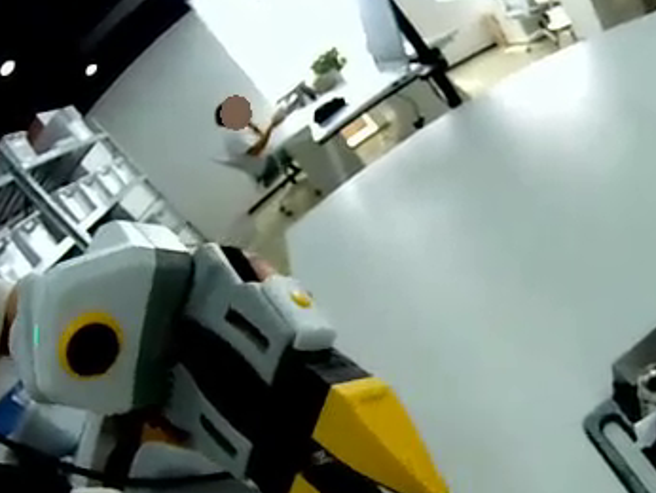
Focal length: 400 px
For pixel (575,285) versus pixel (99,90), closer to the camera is pixel (575,285).
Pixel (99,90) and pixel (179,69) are 1.0 m apart.
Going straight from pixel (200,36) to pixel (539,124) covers 4.3 m.
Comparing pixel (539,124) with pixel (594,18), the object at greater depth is pixel (594,18).
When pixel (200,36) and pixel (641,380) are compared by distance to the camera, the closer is pixel (641,380).
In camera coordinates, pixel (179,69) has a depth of 4.0 m.
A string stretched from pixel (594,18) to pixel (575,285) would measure 3.7 m.
